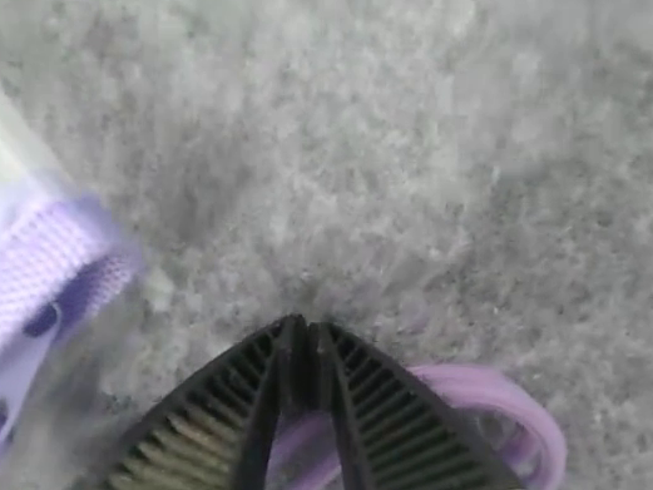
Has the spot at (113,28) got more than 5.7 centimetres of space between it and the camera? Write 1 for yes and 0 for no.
1

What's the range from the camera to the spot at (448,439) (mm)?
91 millimetres.

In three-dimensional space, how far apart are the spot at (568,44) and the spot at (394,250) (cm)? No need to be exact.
6 centimetres.

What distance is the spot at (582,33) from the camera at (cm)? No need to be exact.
12 centimetres.

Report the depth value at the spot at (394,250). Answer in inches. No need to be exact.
5 inches.

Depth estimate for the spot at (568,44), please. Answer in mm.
124 millimetres.

